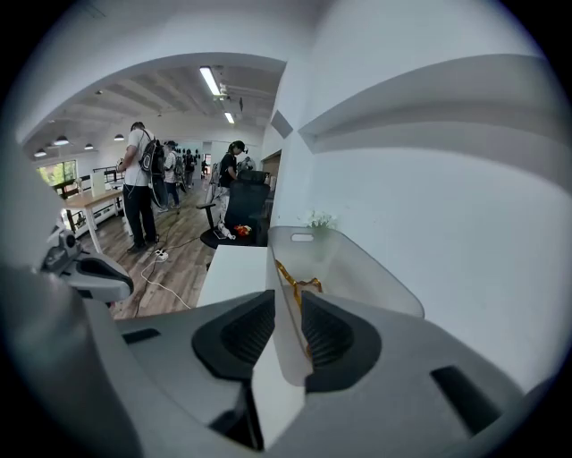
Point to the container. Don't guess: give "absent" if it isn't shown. x=357, y=267
